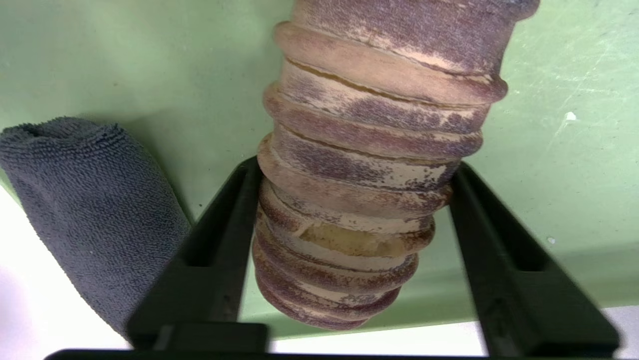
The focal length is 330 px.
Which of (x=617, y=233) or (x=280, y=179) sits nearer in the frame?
(x=280, y=179)

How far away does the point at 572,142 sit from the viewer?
0.118m

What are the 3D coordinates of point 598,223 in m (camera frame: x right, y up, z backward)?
(0.113, -0.017, -0.131)

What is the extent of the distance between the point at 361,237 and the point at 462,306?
92 mm

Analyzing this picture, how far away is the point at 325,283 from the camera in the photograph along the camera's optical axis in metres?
0.112

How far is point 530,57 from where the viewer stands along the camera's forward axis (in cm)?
10.9

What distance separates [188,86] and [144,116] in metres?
0.029

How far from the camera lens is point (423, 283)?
0.162 m

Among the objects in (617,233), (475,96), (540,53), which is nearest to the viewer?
(475,96)

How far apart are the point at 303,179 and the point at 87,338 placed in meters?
0.272

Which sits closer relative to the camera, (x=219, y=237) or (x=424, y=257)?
(x=219, y=237)

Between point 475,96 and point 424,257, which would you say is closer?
point 475,96

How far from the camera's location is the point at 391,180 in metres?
0.089

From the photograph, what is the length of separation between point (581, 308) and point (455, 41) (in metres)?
0.062

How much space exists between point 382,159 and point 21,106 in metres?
0.181

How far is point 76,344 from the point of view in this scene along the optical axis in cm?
26.1

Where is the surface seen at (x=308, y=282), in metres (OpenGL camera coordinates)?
(-0.005, -0.035, -0.113)

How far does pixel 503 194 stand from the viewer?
132 millimetres

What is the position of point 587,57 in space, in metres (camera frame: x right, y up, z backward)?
(0.087, 0.041, -0.106)

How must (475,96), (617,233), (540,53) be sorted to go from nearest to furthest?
(475,96), (540,53), (617,233)

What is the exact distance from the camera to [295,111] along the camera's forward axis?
8.6 centimetres

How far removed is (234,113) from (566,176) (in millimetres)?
136

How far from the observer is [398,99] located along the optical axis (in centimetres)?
7.8
